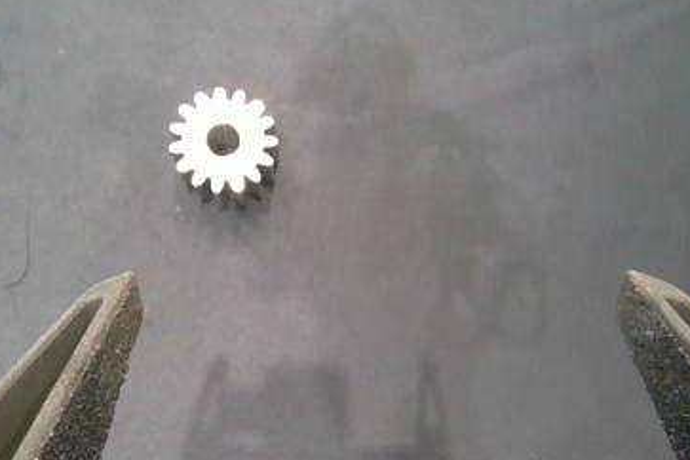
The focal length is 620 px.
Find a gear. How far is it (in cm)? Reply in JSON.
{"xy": [223, 145], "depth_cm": 30.1}
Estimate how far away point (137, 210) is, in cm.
31.2
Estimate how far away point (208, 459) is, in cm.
30.8
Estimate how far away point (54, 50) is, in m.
0.314
